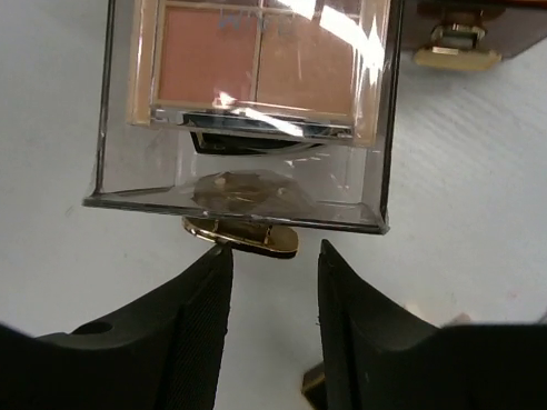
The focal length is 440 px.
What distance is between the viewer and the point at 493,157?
0.238 m

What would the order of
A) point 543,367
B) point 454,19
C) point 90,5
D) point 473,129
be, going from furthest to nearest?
point 90,5 → point 473,129 → point 454,19 → point 543,367

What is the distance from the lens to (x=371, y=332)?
73 millimetres

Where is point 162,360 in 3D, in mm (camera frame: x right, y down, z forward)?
(-18, 25, 70)

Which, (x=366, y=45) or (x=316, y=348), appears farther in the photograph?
(x=316, y=348)

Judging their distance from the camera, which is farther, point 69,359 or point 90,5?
point 90,5

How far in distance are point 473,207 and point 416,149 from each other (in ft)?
0.150

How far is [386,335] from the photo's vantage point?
0.072 m

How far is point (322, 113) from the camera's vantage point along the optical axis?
10.9 cm

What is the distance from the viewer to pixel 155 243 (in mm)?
265

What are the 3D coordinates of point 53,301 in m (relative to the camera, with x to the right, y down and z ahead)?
(-0.136, 0.060, 0.275)

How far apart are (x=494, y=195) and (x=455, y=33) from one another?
98 mm

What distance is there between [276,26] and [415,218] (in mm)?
166

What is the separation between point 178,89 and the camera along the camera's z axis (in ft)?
0.377

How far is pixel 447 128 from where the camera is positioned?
241 millimetres

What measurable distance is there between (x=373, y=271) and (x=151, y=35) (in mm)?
182

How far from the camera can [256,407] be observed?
263 mm

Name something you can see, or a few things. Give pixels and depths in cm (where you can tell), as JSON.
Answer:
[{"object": "square tan-pink palette", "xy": [259, 29], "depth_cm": 11.0}, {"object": "clear drawer", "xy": [237, 201]}]
